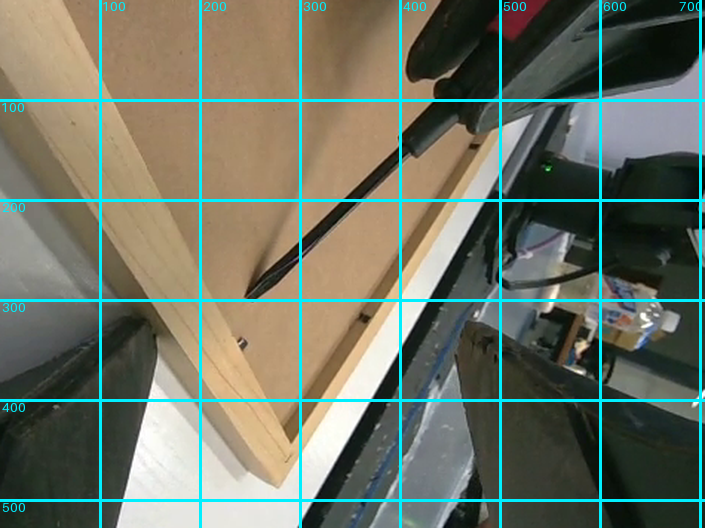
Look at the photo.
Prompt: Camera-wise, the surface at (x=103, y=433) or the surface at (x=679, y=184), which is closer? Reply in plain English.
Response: The surface at (x=103, y=433), I think.

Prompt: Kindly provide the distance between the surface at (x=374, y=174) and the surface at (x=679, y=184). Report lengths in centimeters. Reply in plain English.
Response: Approximately 37.9 centimetres.

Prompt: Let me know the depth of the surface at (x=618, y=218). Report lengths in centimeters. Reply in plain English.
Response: About 48.8 centimetres from the camera.

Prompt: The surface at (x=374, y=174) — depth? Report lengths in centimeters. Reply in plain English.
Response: 18.0 centimetres from the camera.

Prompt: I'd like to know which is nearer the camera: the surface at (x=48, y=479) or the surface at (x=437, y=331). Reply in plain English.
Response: the surface at (x=48, y=479)

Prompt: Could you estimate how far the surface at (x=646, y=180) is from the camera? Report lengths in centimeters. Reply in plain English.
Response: Estimated at 47.9 centimetres.

